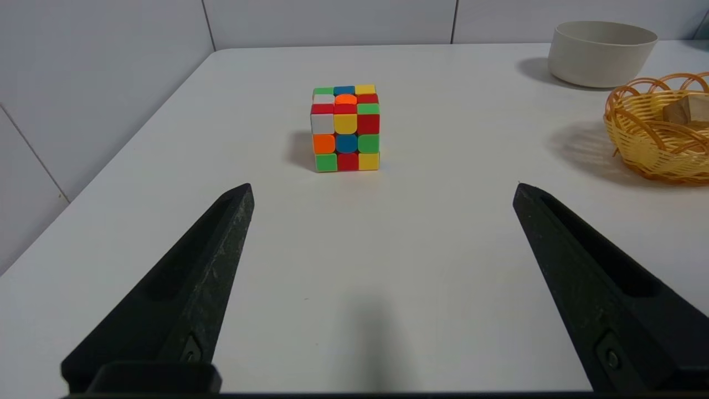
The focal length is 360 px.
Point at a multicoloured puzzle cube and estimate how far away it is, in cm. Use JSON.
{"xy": [345, 104], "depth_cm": 29.2}
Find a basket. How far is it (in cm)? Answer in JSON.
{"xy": [663, 147], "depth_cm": 26.4}
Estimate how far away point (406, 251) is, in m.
0.242
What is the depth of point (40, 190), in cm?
27.0
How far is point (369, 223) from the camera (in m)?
0.265
